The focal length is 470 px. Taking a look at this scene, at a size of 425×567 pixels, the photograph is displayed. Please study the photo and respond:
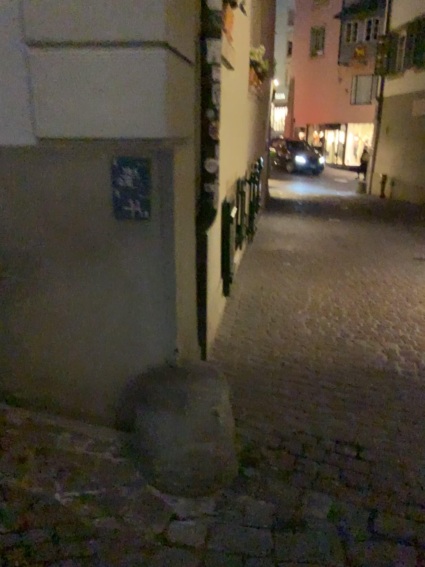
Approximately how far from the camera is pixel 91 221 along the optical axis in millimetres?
1840

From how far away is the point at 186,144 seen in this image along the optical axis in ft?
7.13

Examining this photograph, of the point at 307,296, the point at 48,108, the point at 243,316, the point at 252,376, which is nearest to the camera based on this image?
the point at 48,108

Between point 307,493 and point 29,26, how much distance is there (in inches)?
81.7

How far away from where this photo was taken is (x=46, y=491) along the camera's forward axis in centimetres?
174

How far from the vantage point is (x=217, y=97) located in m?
2.63

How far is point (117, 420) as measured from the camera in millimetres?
2084

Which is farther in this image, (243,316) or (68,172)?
(243,316)

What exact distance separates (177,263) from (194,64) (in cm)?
93

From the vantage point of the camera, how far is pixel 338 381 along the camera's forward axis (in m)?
2.89

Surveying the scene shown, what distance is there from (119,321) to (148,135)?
2.48 ft

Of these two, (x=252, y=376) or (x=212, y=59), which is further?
(x=252, y=376)

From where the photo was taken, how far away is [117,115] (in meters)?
1.75

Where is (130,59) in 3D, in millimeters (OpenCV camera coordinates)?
(-290, -779, 1688)

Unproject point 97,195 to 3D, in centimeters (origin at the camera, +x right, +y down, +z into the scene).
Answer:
(-44, -32, 180)

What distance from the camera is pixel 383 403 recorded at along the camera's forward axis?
8.68 ft

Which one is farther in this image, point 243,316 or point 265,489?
point 243,316

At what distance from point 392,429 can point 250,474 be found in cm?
83

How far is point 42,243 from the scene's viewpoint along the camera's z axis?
1898 mm

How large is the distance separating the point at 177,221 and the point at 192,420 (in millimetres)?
862

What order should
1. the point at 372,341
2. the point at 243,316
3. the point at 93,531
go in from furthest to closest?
the point at 243,316, the point at 372,341, the point at 93,531

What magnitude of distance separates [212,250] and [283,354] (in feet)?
3.18

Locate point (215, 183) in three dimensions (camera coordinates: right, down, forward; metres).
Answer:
(0.02, -0.53, 2.65)
